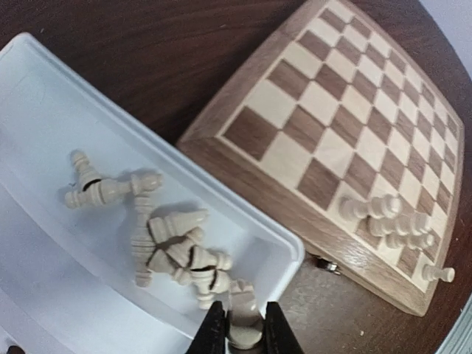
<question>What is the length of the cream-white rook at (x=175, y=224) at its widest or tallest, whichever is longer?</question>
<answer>I'd put the cream-white rook at (x=175, y=224) at 39 millimeters.</answer>
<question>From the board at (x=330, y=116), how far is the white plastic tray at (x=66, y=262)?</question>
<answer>roughly 227 millimeters</answer>
